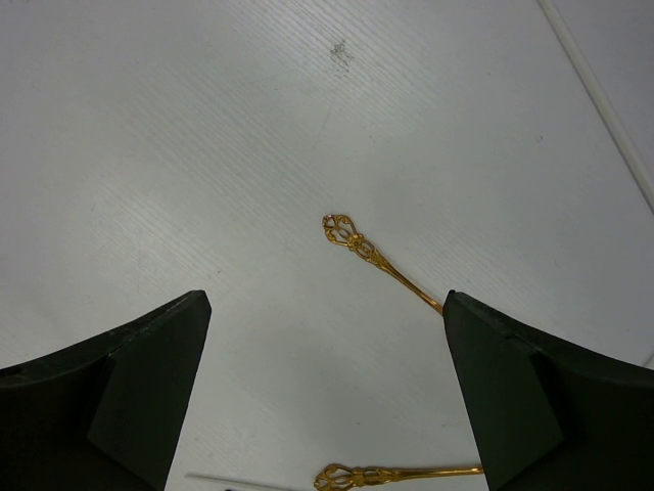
Operator: How far would my fingertips travel in a straight line to get to the gold spoon at x=334, y=471?
(A) 224 millimetres (B) 1048 millimetres (C) 103 millimetres (D) 484 millimetres
Robot: A
